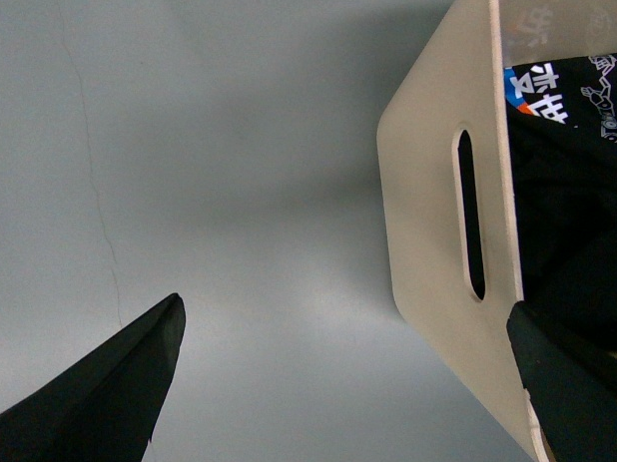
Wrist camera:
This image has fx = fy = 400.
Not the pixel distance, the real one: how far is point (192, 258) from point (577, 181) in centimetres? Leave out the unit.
32.8
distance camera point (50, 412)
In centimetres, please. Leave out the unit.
6.1
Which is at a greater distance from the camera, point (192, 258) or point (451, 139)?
point (192, 258)
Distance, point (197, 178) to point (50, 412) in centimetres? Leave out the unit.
30.3
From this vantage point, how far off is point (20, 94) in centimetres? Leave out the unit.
34.1
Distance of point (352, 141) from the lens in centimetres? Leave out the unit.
35.7
